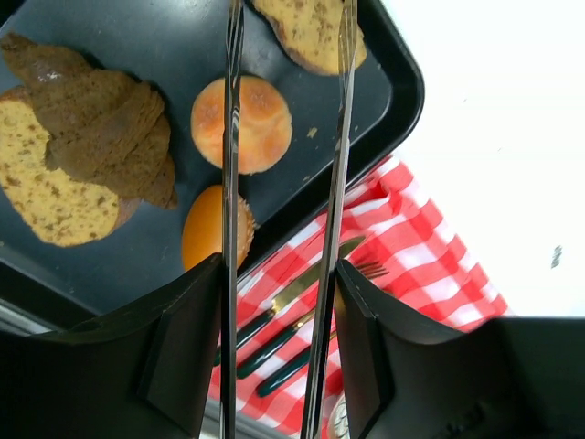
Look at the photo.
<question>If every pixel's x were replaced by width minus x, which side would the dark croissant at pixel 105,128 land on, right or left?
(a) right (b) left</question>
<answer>(a)</answer>
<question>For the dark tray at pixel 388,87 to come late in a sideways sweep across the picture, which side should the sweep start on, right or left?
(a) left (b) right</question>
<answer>(a)</answer>
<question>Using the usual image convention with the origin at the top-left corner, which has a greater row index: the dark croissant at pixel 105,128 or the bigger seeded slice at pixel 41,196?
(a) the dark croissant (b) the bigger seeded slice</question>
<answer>(b)</answer>
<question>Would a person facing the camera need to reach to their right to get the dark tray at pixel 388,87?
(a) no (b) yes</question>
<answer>(a)</answer>
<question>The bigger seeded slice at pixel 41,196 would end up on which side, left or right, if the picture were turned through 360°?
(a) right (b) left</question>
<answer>(b)</answer>
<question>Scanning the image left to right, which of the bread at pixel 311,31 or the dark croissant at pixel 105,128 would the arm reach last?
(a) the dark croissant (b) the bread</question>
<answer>(b)</answer>
